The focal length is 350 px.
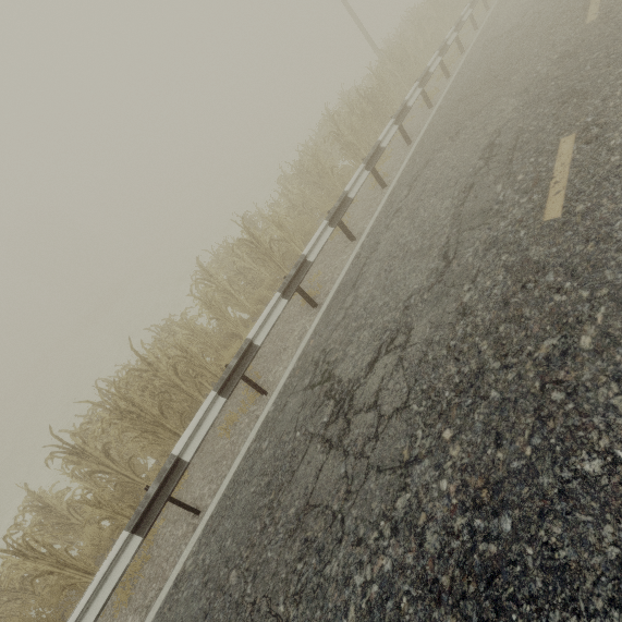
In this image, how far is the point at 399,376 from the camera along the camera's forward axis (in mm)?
3954

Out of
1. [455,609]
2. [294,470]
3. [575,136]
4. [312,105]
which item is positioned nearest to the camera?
[455,609]

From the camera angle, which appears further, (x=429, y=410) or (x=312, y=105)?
(x=312, y=105)

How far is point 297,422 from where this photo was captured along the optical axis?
15.4 feet

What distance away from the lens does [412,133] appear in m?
10.4

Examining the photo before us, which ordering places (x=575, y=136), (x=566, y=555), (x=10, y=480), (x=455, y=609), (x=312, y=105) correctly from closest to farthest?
(x=566, y=555)
(x=455, y=609)
(x=575, y=136)
(x=10, y=480)
(x=312, y=105)

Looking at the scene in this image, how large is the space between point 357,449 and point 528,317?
7.03 feet

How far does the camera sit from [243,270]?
10558 mm

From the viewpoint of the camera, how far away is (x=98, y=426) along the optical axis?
19.1 feet

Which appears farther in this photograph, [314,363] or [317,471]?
[314,363]

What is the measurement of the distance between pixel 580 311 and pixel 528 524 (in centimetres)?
184

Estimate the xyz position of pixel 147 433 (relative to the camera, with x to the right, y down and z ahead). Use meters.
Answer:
(-2.87, 2.14, 6.07)

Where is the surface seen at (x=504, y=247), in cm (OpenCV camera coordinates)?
(232, -75, 419)

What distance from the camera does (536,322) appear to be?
3242mm

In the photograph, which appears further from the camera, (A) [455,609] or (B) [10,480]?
(B) [10,480]

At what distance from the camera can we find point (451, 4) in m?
17.6

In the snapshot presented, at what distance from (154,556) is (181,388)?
108 inches

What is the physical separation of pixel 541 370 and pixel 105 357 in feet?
97.1

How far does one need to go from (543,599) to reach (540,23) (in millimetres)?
11607

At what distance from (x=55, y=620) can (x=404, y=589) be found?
637 cm

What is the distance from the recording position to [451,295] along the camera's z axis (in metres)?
4.26

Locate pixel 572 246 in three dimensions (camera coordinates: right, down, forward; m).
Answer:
(2.66, -0.65, 3.55)
